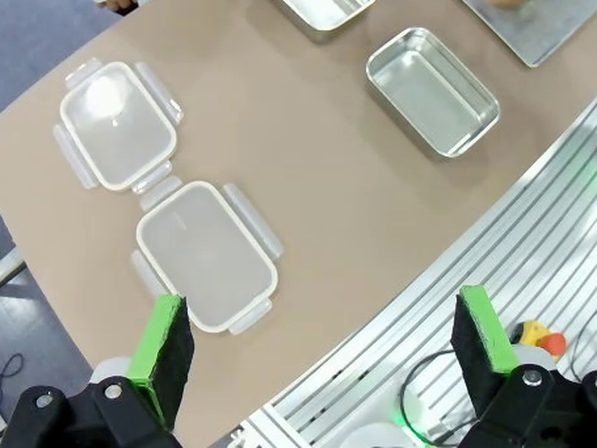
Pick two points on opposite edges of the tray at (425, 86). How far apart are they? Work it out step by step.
True size ≈ 18.9 cm
Edge pixels: (385, 46), (478, 139)
Apparent size = √((478 - 385)² + (139 - 46)²) = 132 px
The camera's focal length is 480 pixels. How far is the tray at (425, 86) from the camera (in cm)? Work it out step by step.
Depth = focal length × true size / apparent size = 480 × 18.9 / 132 = 68.7 cm
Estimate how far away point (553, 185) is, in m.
0.828
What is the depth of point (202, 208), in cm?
63.2
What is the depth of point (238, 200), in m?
0.637
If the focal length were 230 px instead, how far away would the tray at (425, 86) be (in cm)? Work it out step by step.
Depth = focal length × true size / apparent size = 230 × 18.9 / 132 = 32.9 cm
